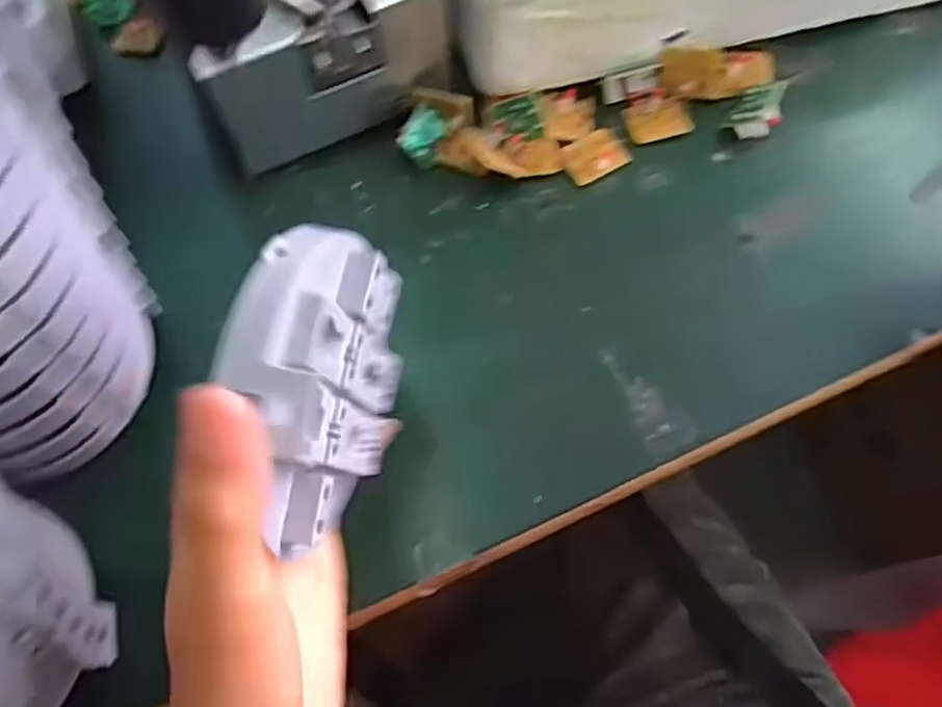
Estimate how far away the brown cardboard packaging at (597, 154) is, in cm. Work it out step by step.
Edges: (564, 171), (622, 141)
Actual span ≈ 3.4 cm
Span in pixels = √((622 - 564)² + (171 - 141)²) = 65 px
Focal length ≈ 720 px
Distance from the camera = focal length · actual span / span in pixels = 720 · 3.4 / 65 = 37.7 cm
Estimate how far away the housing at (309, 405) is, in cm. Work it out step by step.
Edges: (340, 228), (275, 555)
Actual span ≈ 10.4 cm
Span in pixels = √((340 - 275)² + (555 - 228)²) = 333 px
Distance from the camera = focal length · actual span / span in pixels = 720 · 10.4 / 333 = 22.5 cm
